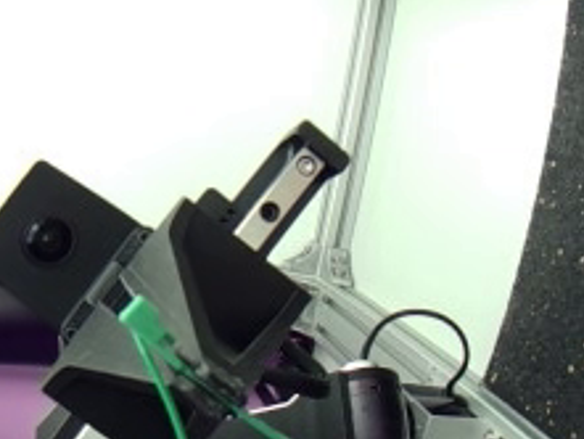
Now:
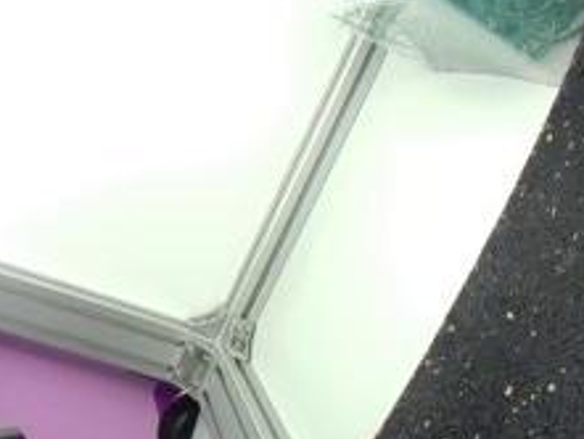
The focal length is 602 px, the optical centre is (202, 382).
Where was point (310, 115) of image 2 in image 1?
[347, 45]
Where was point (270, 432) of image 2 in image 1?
[400, 331]
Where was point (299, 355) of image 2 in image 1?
[405, 257]
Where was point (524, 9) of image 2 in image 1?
out of view
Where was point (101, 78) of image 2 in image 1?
[147, 47]
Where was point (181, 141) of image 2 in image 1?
[235, 92]
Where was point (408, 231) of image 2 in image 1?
[478, 107]
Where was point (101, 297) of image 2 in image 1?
hidden
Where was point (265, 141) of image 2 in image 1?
[313, 77]
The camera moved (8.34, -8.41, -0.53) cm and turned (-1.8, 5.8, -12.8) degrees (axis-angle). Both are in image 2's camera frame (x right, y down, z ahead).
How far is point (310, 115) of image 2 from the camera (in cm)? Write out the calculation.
In image 1: (347, 45)
Lens distortion: too large to triangulate
Depth by eye ≈ 71.3 cm
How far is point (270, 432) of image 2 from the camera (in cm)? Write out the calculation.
In image 1: (400, 331)
Lens distortion: too large to triangulate
Depth by eye ≈ 62.8 cm
